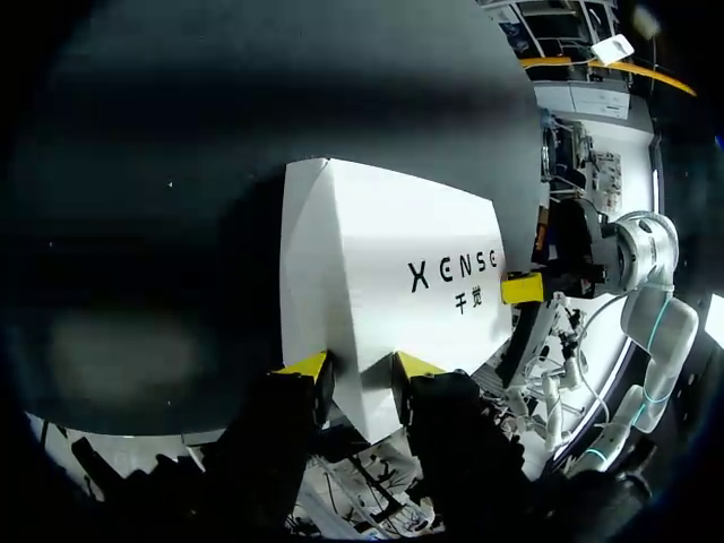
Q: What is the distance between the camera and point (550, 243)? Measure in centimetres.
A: about 331.0 cm
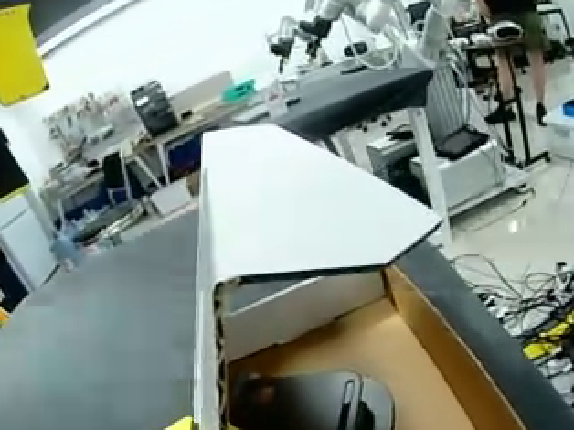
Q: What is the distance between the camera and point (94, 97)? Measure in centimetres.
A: about 439.3 cm
